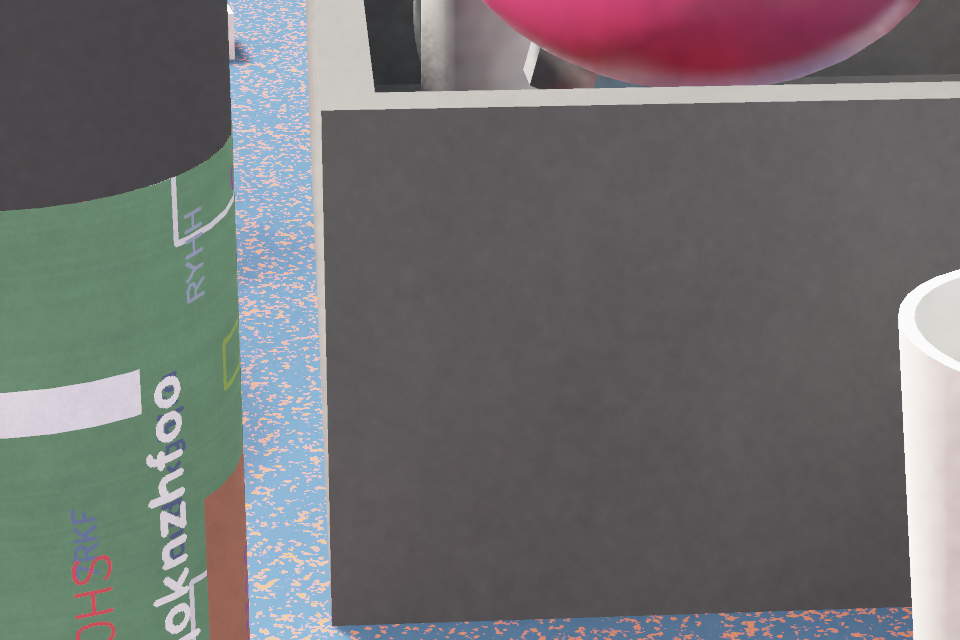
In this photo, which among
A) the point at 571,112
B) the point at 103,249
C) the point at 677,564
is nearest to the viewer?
the point at 103,249

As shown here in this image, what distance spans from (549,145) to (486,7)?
24.4 cm

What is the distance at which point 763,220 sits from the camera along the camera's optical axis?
54.4 centimetres

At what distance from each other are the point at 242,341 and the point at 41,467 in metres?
0.320

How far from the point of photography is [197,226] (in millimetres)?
408

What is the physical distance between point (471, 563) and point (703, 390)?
0.064 m

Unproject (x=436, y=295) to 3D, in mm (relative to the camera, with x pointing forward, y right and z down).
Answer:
(545, -9, -5)

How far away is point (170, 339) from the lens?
16.08 inches

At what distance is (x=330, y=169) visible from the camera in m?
0.533

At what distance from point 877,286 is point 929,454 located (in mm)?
72

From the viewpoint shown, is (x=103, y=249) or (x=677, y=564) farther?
(x=677, y=564)

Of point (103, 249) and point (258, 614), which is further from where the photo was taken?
point (258, 614)

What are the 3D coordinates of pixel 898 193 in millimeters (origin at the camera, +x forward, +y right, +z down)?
(544, 88, -27)

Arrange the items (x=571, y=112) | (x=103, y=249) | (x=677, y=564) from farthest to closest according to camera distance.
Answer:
(x=677, y=564) > (x=571, y=112) > (x=103, y=249)

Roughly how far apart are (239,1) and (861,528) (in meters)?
0.534

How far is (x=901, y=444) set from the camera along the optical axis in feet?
1.860

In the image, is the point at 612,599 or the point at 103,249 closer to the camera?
the point at 103,249

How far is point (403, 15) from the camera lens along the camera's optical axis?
36.33 inches

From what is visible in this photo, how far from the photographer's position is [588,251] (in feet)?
1.785

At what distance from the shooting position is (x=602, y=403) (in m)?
0.558

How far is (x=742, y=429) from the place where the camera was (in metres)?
0.563

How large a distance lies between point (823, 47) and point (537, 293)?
0.489ft

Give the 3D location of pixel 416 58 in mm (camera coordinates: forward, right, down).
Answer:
(929, -23, -94)
